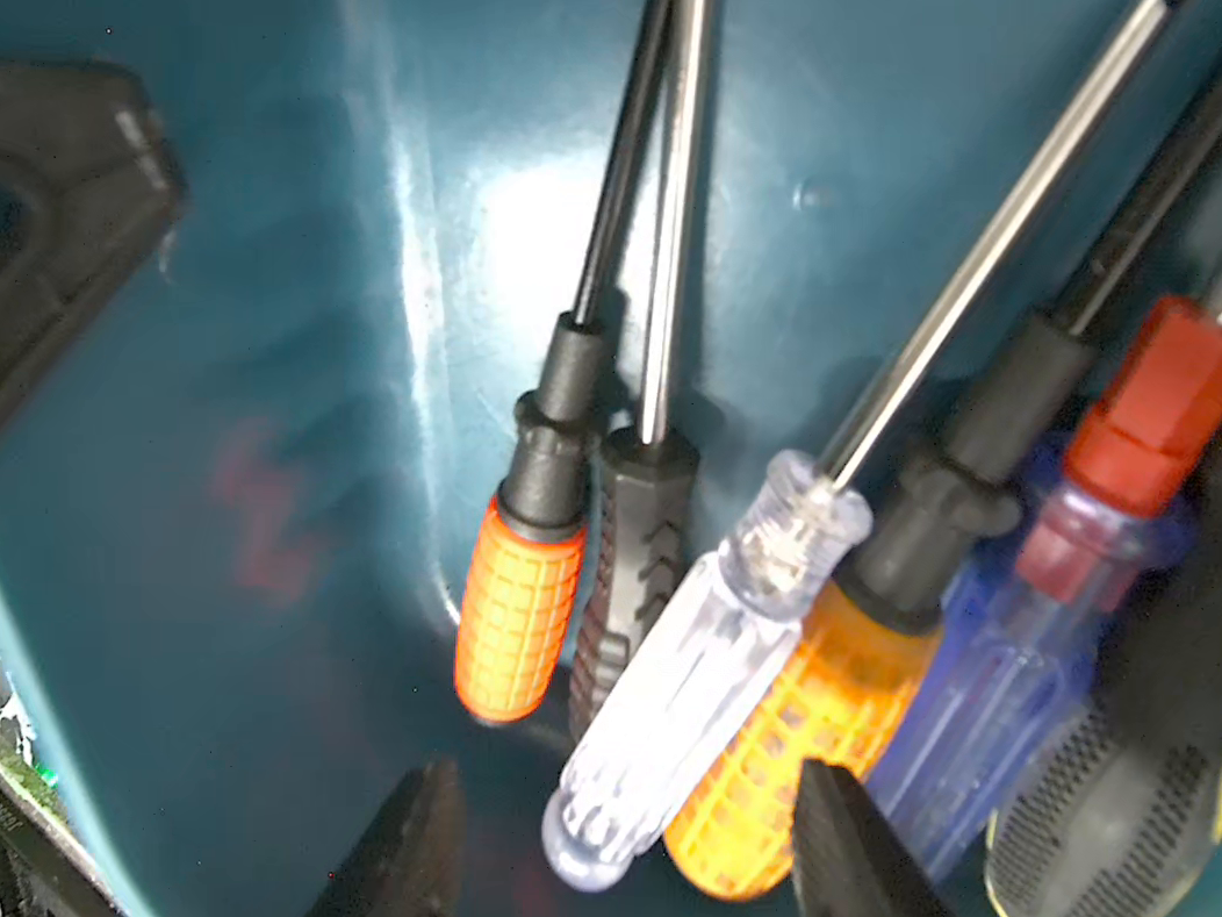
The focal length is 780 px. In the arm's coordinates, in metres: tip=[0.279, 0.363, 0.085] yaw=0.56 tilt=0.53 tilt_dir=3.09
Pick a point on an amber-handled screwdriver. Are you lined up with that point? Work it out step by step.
Amber-handled screwdriver: at (826, 706)
Spot straight below the gripper: (699, 712)
Error right in the picture ≈ 0.017 m
Error up in the picture ≈ 0.002 m
Picture right, in the arm's axes = (cos(yaw), sin(yaw)) = (cos(0.56), sin(0.56)) = (0.847, 0.531)
Picture up, in the arm's axes = (-sin(yaw), cos(yaw)) = (-0.531, 0.847)
Move = error right · picture right + error up · picture up = 0.017 · (0.847, 0.531) + 0.002 · (-0.531, 0.847) = (0.013, 0.011) m
New position = tip + move = (0.279, 0.363) + (0.013, 0.011) = (0.292, 0.374) m
Length of the move = √(0.013² + 0.011²) = 0.017 m
Lined up (within 0.02 m)? 0.017 < 0.02, so yes
